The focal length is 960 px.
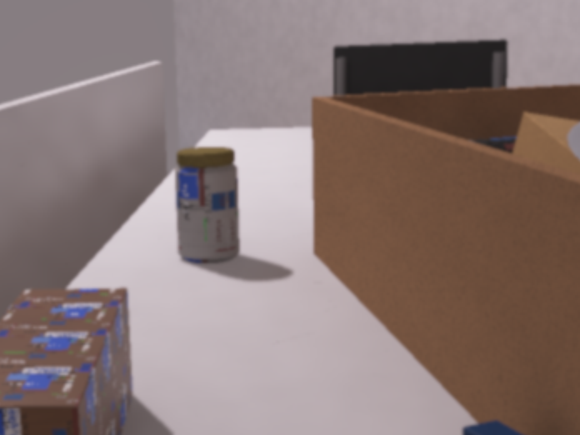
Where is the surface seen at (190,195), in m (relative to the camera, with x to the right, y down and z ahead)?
(-0.104, -0.023, 1.008)

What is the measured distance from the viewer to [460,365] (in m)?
0.648

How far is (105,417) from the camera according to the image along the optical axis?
53.3 cm

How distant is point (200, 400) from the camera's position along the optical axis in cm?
65.5

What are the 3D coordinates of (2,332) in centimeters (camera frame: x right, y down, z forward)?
(-16.9, 6.8, 55.4)

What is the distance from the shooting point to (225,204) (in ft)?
3.330

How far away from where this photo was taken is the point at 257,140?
2062 millimetres

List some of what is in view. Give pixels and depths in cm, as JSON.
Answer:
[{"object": "jar", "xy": [207, 204], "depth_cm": 100.7}, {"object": "box", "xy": [34, 425], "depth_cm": 44.7}]

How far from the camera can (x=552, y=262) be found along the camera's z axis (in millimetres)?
513

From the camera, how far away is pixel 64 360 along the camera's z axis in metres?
0.507

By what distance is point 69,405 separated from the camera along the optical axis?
44.7 centimetres
